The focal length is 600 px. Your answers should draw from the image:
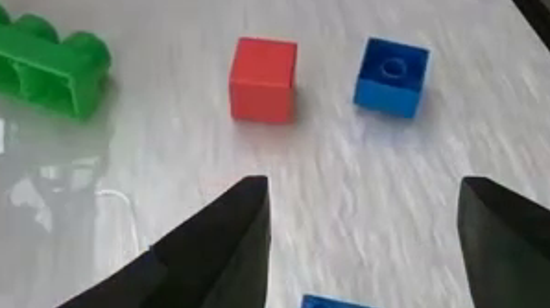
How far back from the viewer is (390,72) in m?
0.300

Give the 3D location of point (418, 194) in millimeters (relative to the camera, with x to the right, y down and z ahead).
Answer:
(67, 19, 282)

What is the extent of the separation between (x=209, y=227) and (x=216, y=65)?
0.822ft

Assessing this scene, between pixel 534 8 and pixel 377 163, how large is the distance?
0.157 metres

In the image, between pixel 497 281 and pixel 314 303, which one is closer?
pixel 497 281

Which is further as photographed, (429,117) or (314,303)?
(429,117)

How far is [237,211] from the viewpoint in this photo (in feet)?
0.292

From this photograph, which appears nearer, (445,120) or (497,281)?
(497,281)

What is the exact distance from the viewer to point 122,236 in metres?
0.270

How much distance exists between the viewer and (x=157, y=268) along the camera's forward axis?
0.236 ft

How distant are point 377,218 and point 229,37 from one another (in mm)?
135

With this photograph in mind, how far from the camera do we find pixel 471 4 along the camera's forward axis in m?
0.355

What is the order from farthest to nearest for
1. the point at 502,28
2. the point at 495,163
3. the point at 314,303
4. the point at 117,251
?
the point at 502,28 > the point at 495,163 > the point at 117,251 > the point at 314,303

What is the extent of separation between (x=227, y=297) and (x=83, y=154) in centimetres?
23.5

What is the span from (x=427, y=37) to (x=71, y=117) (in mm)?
199

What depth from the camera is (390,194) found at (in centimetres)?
28.2

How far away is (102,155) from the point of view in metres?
0.293

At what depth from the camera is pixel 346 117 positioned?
0.307m

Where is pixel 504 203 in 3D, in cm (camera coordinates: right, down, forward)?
(3.5, 0.7, 9.1)

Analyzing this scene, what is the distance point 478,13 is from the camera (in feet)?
1.147

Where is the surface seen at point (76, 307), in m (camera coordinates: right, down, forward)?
(-0.021, 0.016, 0.064)

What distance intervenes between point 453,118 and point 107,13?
0.673 ft

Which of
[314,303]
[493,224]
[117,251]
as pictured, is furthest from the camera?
[117,251]
